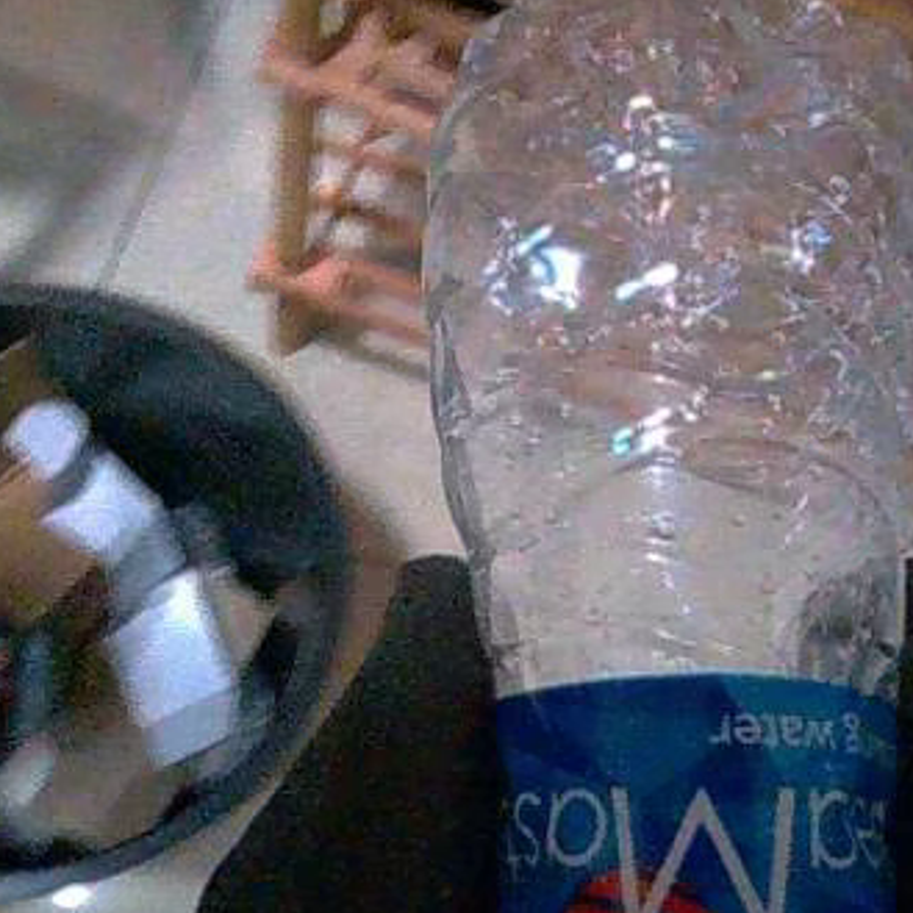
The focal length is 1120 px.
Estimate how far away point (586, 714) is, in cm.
6.7
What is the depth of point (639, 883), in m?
0.064
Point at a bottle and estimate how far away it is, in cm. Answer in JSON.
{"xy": [681, 187], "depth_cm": 8.4}
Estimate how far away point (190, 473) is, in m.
0.610
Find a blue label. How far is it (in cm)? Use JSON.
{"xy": [700, 875], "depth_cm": 6.4}
